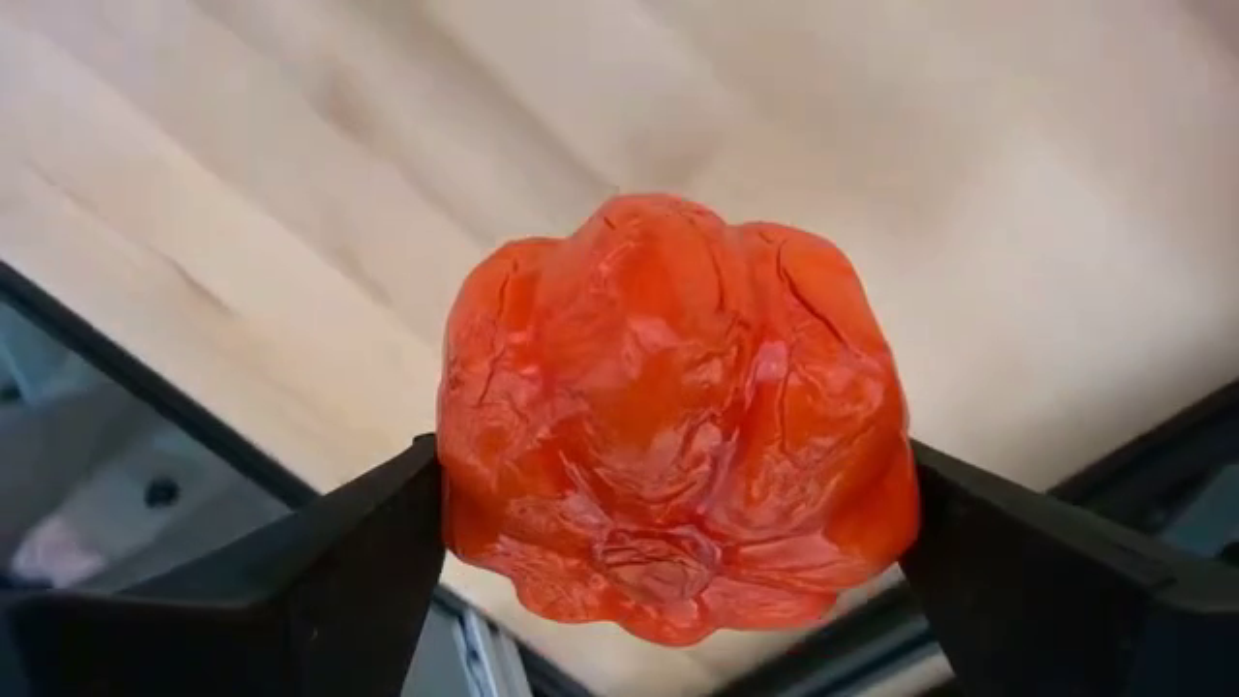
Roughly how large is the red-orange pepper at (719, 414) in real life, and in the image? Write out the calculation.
Physical size ≈ 6.4 cm
Edge pixels: (439, 439), (902, 399)
Size in pixels = √((902 - 439)² + (439 - 399)²) = 465 px
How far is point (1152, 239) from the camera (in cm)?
17.4
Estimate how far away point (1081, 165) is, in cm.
17.0
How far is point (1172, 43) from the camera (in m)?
0.155
